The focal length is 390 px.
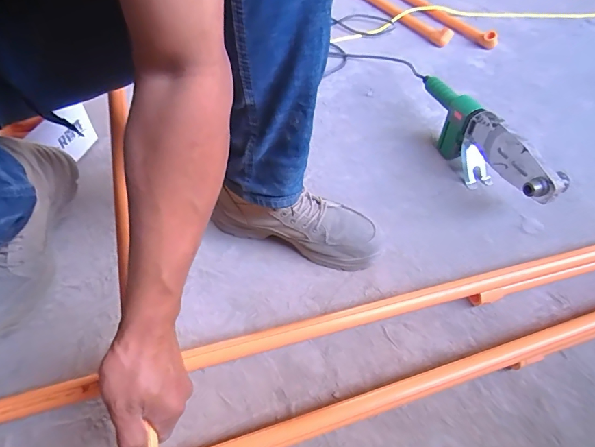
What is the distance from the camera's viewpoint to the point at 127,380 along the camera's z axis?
1.165ft

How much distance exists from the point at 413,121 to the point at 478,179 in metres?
0.228

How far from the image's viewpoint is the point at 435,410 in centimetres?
48.0

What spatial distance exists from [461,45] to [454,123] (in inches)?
22.76

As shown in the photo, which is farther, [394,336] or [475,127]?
[475,127]

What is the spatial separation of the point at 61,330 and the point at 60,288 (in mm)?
68

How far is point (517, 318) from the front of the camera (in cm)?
55.8

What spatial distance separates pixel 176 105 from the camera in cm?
32.6

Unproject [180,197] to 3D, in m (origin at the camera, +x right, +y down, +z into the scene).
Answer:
(-0.102, -0.023, 0.349)

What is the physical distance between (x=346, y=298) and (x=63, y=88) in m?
0.431

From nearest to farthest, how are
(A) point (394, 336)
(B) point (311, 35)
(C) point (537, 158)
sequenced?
1. (B) point (311, 35)
2. (A) point (394, 336)
3. (C) point (537, 158)

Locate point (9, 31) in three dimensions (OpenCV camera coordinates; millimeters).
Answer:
(-264, -176, 377)

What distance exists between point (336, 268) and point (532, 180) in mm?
346

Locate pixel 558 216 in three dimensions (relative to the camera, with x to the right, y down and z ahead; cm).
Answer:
(48.0, -1.2, 67.7)

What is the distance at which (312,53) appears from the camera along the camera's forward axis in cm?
37.5

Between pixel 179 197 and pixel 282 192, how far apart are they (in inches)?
6.82

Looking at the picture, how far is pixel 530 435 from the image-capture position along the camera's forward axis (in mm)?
462

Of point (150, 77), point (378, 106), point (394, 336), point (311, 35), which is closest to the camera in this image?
point (150, 77)

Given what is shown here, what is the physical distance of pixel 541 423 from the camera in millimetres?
467

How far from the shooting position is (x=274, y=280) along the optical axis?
0.600 metres

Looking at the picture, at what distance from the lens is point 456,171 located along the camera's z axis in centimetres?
76.2

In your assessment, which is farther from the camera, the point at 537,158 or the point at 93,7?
the point at 537,158

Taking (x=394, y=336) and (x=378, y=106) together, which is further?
(x=378, y=106)
